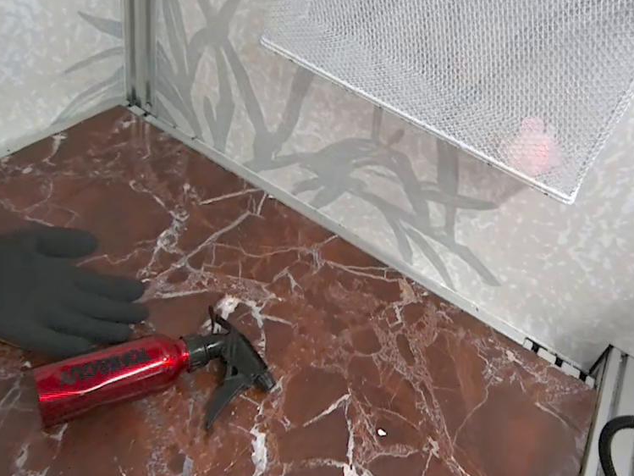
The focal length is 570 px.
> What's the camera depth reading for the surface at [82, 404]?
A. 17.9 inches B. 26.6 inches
A.
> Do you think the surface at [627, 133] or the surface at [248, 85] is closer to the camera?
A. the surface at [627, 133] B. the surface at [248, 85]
A.
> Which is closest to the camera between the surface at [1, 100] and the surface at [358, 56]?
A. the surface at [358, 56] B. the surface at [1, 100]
A.
